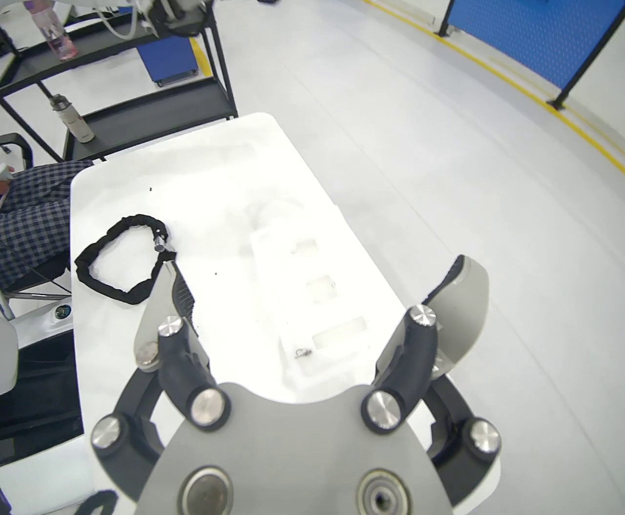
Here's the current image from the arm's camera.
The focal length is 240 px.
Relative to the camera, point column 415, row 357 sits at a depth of 0.07 m.
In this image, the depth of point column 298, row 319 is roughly 0.40 m.
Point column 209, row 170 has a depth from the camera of 0.62 m.
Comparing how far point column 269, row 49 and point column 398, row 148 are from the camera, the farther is point column 269, row 49.
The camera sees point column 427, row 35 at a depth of 2.42 m.
